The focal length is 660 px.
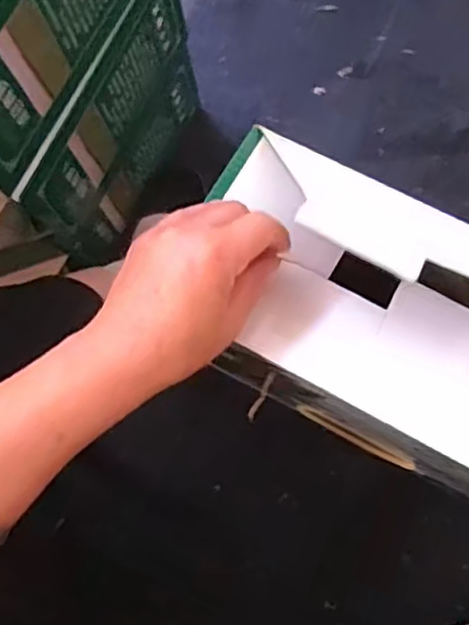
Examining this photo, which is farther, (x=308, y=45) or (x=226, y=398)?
(x=308, y=45)

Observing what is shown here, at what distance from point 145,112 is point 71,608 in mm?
516

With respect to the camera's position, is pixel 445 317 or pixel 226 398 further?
pixel 226 398

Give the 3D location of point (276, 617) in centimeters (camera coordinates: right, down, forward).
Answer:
(4.5, 32.2, 70.4)

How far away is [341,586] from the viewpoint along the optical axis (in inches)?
27.41

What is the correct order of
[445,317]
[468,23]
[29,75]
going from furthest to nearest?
[468,23], [29,75], [445,317]

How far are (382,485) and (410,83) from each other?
483 mm

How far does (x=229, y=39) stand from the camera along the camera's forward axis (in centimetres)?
85.1

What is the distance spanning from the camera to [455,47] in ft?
2.597

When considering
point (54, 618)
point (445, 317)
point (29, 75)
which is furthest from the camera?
point (54, 618)

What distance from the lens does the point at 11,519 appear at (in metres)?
0.334

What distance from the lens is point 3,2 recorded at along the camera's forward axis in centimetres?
42.6

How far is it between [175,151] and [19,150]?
0.337 metres

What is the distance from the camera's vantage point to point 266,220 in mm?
365

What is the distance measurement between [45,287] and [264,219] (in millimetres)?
268

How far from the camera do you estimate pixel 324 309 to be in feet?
1.363

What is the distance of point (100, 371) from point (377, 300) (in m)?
0.186

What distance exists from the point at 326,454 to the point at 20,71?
48.4 cm

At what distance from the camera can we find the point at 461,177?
77.5cm

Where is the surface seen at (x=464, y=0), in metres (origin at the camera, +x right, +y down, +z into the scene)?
(0.289, -0.392, 0.802)

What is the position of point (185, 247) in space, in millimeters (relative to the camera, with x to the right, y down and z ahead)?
(-25, -34, 340)

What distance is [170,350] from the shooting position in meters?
0.343
